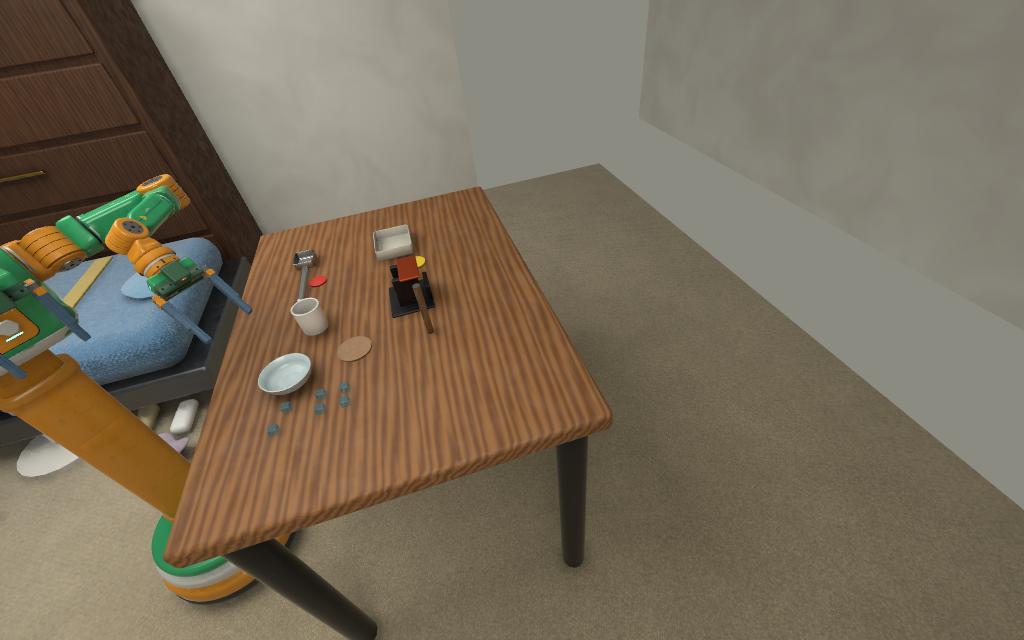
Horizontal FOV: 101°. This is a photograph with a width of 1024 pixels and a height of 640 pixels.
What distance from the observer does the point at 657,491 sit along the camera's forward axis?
1482 mm

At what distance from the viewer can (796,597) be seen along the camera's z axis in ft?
4.00

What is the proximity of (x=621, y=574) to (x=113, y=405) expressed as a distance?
4.931 ft

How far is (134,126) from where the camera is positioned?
205.7cm

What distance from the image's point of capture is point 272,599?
4.441ft

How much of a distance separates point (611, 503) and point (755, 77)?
288.3 cm

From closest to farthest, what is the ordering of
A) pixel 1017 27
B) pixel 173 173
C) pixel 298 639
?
pixel 298 639 < pixel 1017 27 < pixel 173 173

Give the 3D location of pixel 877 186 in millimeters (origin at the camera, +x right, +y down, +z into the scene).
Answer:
(1931, -705, 2248)

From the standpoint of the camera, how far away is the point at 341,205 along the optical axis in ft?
10.20

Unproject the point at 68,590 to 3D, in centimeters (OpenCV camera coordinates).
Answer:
(-150.0, 91.5, 143.8)

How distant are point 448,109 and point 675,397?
7.800 feet

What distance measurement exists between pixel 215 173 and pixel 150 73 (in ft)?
1.83

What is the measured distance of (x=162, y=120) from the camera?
7.054 ft

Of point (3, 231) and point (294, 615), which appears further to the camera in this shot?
point (3, 231)

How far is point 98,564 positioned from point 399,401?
60.40 inches

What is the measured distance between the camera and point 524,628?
1230 millimetres

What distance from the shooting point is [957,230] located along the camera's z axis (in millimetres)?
1963

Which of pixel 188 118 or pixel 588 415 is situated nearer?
pixel 588 415

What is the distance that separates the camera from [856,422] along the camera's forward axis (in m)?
1.60

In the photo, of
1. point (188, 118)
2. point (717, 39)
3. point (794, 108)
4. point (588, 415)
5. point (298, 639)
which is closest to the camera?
point (588, 415)

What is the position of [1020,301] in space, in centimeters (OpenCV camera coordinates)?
(217.1, -7.9, 181.6)

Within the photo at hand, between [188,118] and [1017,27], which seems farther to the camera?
[188,118]

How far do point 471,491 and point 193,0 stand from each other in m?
2.84
